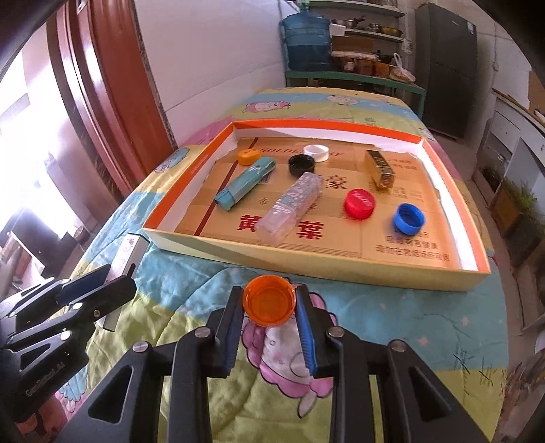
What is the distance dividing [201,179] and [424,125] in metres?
0.494

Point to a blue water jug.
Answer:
(306, 41)

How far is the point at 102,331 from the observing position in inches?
5.26

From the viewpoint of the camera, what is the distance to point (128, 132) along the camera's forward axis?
0.243 m

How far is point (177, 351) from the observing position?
0.208ft

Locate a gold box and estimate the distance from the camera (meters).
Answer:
(379,168), 0.188 meters

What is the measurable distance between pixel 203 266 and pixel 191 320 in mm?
47

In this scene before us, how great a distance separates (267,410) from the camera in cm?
9.6

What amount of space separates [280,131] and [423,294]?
10.99 inches

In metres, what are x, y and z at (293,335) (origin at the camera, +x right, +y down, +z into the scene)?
(0.014, 0.064, 0.127)

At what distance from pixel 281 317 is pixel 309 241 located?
0.077 m

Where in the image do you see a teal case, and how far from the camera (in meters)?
(243, 189), 0.206 meters

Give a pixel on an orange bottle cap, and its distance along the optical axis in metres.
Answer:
(269, 308), 0.116 metres

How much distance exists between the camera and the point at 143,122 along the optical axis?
0.858 ft

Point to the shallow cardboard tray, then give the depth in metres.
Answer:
(306, 264), 0.136 metres

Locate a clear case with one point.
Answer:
[289, 206]

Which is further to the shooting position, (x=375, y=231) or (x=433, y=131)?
(x=433, y=131)

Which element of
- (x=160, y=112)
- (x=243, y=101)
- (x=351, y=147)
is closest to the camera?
(x=351, y=147)

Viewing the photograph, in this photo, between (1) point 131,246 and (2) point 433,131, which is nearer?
(1) point 131,246

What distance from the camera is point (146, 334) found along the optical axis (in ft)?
0.439

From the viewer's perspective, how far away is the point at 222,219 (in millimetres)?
199

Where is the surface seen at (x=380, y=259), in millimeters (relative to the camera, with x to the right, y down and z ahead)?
(88, 17, 151)

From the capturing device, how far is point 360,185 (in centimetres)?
20.3
